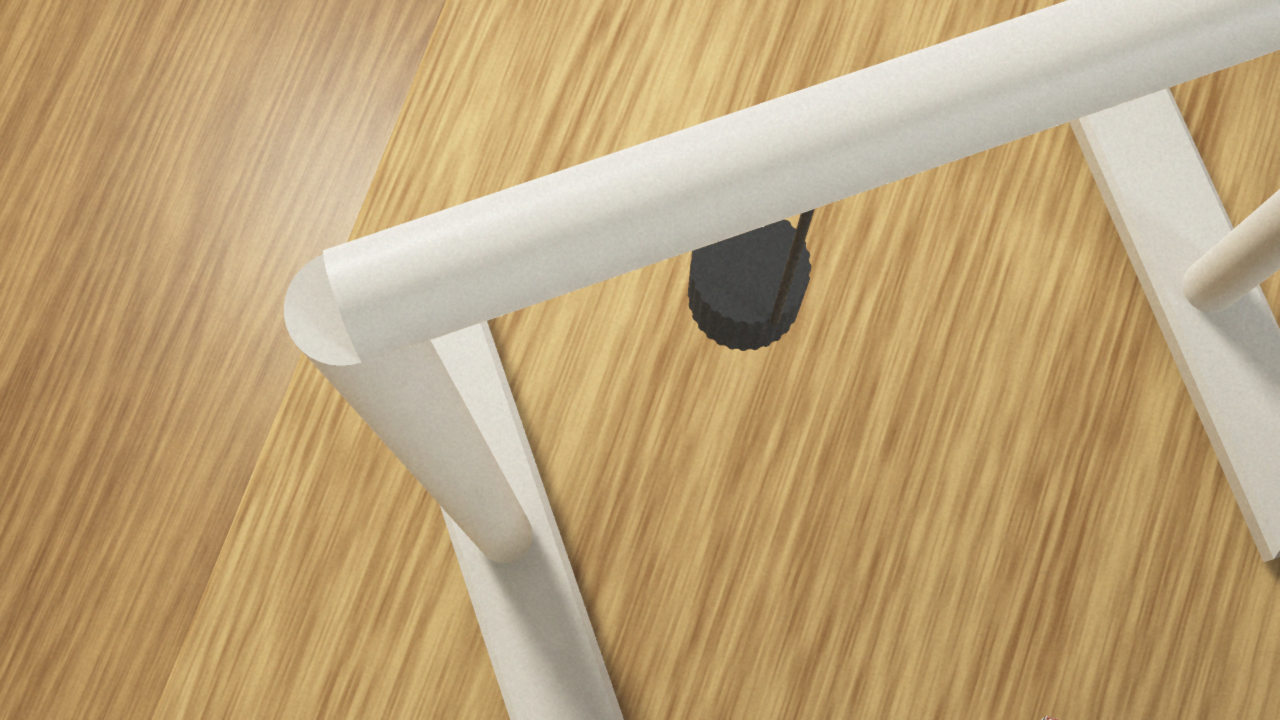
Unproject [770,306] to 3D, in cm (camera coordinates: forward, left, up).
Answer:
(31.8, -2.6, 1.1)

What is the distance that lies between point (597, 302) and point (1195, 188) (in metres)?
0.18

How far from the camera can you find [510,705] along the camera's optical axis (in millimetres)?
454

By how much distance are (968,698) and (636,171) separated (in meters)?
0.29

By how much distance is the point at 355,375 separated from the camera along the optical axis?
8.77 inches

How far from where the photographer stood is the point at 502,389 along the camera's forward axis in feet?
1.55

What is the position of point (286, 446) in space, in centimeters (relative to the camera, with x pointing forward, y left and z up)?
(48.2, 10.5, -2.6)

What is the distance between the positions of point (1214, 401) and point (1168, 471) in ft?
0.08

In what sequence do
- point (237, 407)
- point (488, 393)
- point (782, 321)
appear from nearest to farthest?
point (782, 321) < point (488, 393) < point (237, 407)

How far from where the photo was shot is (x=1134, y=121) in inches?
19.36

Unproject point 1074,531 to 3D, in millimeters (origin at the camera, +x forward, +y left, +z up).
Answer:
(476, -128, -50)

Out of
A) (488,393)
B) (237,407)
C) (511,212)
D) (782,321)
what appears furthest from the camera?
(237,407)

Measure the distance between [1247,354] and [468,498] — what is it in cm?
25.4

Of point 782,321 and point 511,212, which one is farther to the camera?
point 782,321

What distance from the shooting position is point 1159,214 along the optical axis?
19.09 inches

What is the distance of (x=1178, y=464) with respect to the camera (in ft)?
1.57

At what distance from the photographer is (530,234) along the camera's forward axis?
212 mm

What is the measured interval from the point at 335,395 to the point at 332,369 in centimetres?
27.1

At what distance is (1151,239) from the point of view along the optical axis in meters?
0.48

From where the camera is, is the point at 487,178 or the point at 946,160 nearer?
the point at 946,160

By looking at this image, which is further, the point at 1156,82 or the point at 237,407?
the point at 237,407

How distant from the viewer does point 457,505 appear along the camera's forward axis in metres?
0.35

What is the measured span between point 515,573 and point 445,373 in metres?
0.21
